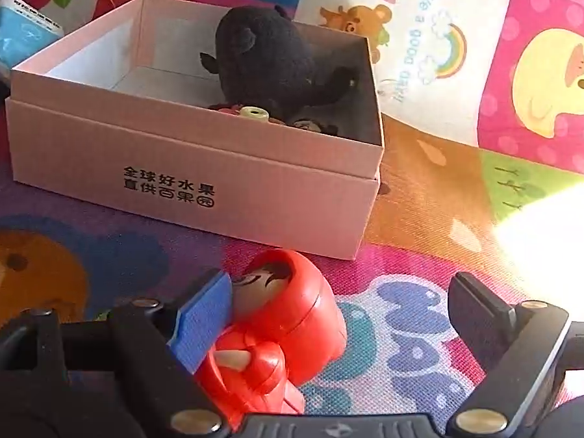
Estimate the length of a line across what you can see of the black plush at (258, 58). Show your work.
Actual span ≈ 9.1 cm
Edge pixels: (218, 24), (313, 105)
Apparent span = √((313 − 218)² + (105 − 24)²) = 125 px
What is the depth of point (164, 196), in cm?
23.0
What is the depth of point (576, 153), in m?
0.474
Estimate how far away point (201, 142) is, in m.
0.217
